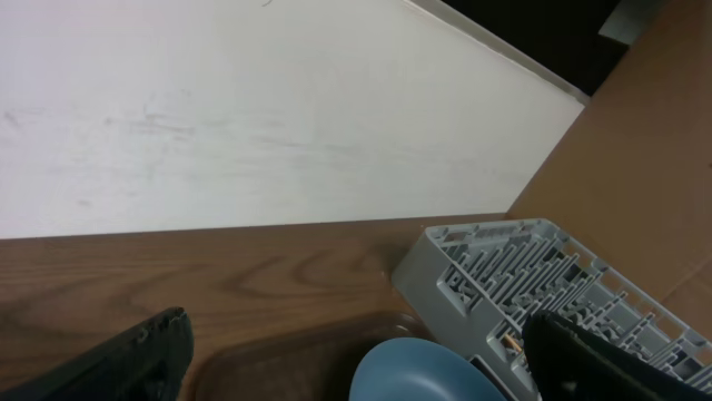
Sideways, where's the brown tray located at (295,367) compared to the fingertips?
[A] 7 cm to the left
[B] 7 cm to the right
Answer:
[A]
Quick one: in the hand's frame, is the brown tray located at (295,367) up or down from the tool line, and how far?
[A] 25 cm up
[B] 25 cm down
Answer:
[B]
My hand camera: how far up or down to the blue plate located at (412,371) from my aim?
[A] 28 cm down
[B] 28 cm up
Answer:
[A]
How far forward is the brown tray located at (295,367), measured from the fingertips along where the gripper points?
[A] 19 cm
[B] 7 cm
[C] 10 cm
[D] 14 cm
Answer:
[A]
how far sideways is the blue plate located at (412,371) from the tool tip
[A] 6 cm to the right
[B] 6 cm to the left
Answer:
[A]
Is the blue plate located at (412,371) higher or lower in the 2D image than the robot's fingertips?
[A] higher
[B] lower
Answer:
[B]
